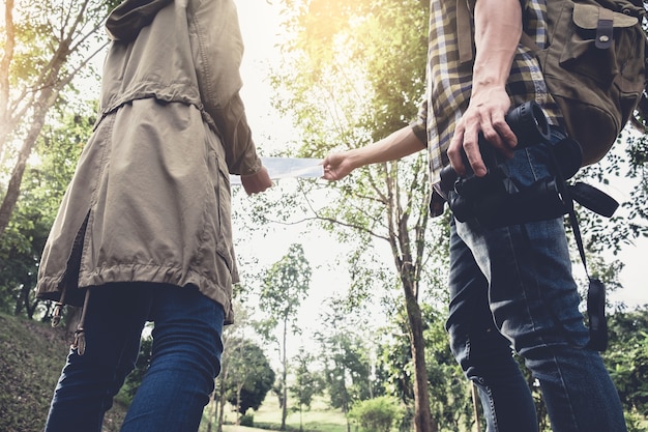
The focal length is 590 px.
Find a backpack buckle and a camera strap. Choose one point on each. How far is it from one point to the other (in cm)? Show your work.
Backpack buckle: at (605, 29), depth ≈ 70.9 cm
Camera strap: at (594, 282), depth ≈ 67.2 cm
Difference across the image ≈ 30.1 cm
Depth difference = 70.9 − 67.2 = 3.7 cm
Total distance = √(difference across the image² + depth difference²) = √(30.1² + 3.7²) = 30.3 cm
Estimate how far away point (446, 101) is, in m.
0.807
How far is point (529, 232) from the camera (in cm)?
67.9
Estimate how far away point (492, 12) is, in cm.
74.3
